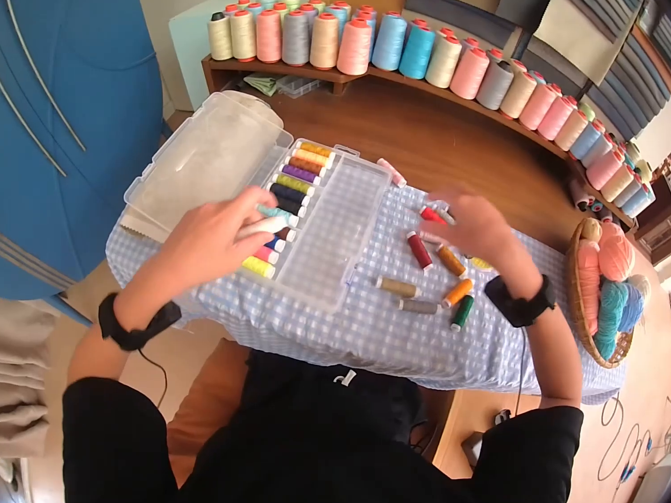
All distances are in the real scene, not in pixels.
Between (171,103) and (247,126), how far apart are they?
1813mm

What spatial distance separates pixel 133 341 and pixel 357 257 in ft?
0.933

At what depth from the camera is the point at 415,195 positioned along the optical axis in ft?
1.440

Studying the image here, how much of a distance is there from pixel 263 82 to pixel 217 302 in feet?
1.552

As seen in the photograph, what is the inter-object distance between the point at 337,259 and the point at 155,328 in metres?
0.248

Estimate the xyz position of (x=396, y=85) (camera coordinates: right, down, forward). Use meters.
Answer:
(0.165, -0.430, 0.608)

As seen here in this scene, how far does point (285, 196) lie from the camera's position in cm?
35.4

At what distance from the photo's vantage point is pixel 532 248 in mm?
430

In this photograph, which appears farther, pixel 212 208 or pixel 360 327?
pixel 360 327

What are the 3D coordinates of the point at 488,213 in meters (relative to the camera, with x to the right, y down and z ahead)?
(0.163, -0.040, 0.256)

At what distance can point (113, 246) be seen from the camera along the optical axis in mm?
349

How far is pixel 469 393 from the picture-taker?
19.85 inches

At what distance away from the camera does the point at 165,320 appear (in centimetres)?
24.6

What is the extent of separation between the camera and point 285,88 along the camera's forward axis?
1.714ft

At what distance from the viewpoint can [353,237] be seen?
1.302ft

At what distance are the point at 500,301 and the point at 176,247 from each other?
1.156 feet

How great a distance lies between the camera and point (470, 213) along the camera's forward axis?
0.875 ft

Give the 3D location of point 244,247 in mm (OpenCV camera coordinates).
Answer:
(-85, -3, 246)

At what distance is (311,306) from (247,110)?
328 mm
